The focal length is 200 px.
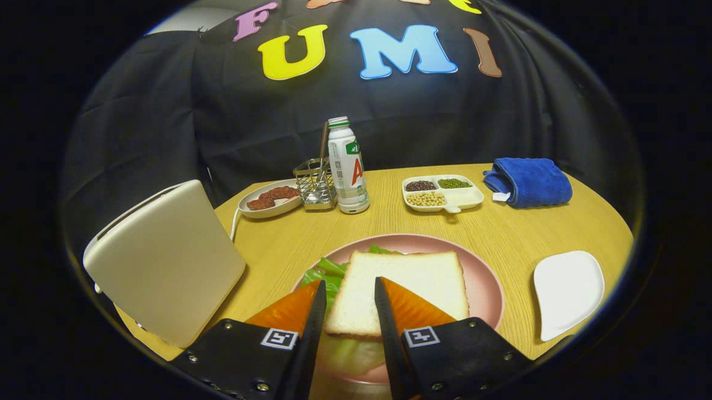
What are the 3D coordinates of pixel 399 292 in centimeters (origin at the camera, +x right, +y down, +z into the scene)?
(3.0, 7.2, 11.9)

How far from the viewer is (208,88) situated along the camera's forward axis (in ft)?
2.12

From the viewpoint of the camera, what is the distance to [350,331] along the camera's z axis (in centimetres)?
10.8

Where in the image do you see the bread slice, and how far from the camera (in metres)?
(409, 283), 0.142 metres

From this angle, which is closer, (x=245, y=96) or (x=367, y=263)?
(x=367, y=263)

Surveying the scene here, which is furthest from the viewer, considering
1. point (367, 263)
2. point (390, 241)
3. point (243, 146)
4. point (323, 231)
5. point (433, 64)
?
point (243, 146)

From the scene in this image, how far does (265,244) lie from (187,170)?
2.718ft

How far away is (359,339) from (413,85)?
0.79 metres

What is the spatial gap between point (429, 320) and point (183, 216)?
24.7 cm

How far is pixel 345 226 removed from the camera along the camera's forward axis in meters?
0.35

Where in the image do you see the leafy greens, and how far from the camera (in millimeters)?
[322, 272], 208 millimeters

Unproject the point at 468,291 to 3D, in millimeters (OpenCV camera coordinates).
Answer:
(117, 108, 160)

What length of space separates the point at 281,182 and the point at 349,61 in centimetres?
58.3

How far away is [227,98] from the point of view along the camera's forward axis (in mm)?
675

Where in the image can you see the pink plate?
(486, 286)

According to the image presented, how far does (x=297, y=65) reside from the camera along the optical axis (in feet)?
1.99

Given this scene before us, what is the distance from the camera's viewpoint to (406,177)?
534mm

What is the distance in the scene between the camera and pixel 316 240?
32.5 centimetres

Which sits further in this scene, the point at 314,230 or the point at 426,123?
the point at 426,123

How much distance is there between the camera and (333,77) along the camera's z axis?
0.62 meters
